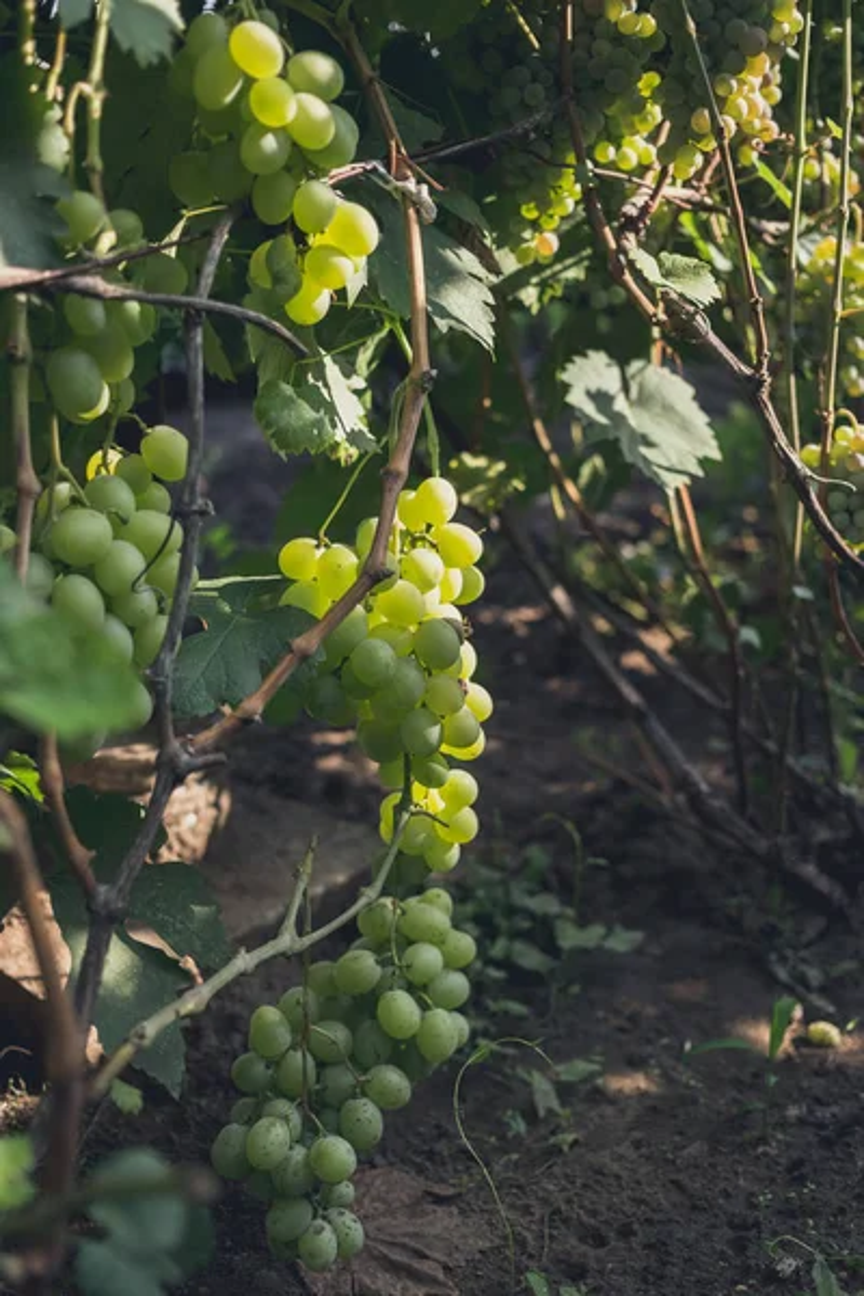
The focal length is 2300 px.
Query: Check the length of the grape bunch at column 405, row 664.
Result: It's 18.3 cm long.
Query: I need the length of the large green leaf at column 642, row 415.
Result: It's 11.1 cm long.
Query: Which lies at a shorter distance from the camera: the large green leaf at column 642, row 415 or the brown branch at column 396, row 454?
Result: The brown branch is nearer.
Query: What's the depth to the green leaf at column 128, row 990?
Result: It's about 106.2 cm away.
